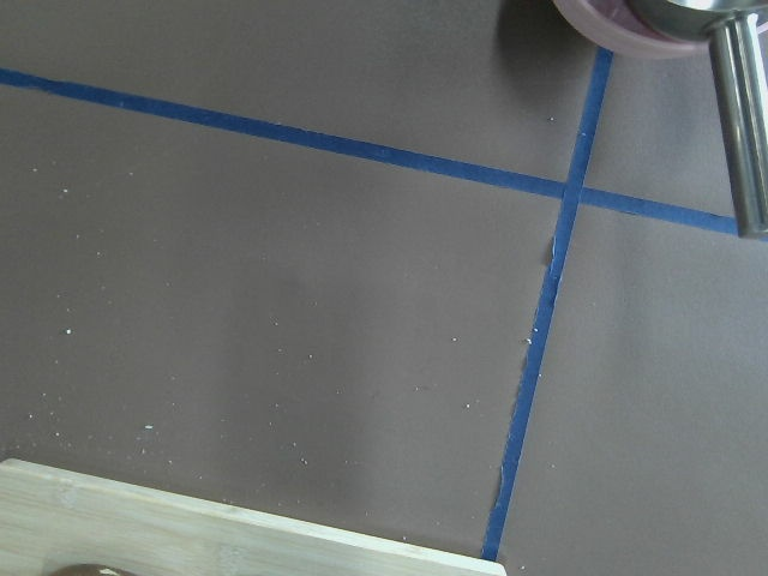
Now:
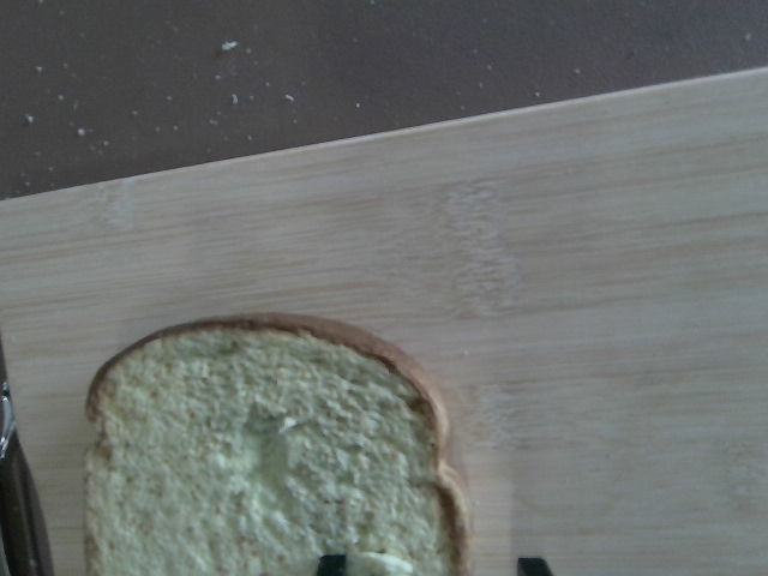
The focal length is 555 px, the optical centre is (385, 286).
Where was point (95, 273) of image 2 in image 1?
[44, 521]
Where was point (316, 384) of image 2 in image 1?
out of view
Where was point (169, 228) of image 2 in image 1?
[90, 514]
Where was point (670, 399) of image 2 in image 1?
out of view
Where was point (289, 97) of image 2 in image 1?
[170, 462]
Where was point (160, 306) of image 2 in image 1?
[73, 548]
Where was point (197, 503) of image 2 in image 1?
out of view
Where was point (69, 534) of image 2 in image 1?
out of view
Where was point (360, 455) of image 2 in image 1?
out of view
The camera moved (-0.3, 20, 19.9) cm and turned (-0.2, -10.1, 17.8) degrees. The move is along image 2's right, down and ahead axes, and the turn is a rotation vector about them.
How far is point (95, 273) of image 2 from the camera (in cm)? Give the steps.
Match in image 1: (44, 521)
Lens distortion: small
Corrected for the turn = (44, 521) rotated by (0.2, 10.1, -17.8) degrees = (244, 573)
Shift in y = 573 − 273 = 300 px
Pixels from centre = 573 − 286 = 287 px
Depth = (focal length × move down − pixels from centre × move ahead) ÷ shift = (555 × 20 − 287 × 19.9) ÷ 300 = (11100 − 5711.3) ÷ 300 = 5388.7 ÷ 300 = 18.0 cm
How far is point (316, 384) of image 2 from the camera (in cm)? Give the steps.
Match in image 1: out of view, so can't triangulate
Estimated depth ≈ 14.6 cm
